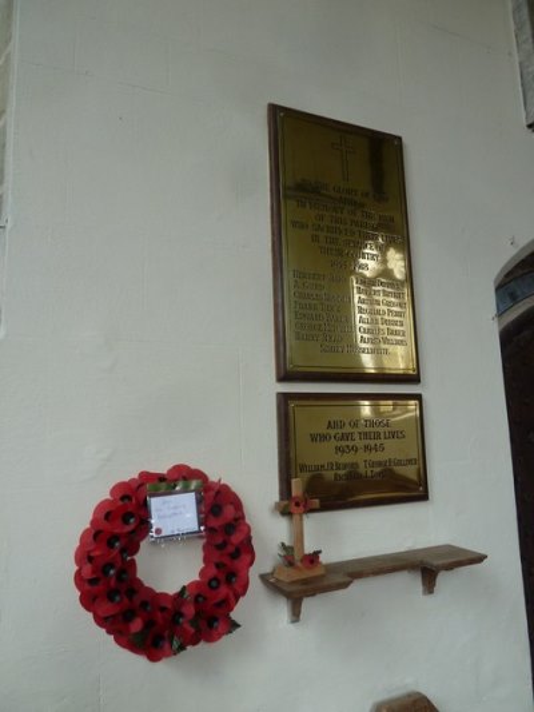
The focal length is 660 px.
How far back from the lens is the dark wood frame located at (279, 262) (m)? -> 1.797 m, roughly.
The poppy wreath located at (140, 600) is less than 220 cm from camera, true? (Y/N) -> Y
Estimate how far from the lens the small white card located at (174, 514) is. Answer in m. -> I'd say 1.516 m.
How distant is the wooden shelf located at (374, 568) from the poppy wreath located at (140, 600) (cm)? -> 59.3 cm
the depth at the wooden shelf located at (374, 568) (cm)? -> It's 168.2 cm away.
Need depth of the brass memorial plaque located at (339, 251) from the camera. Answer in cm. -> I'd say 188.0 cm.
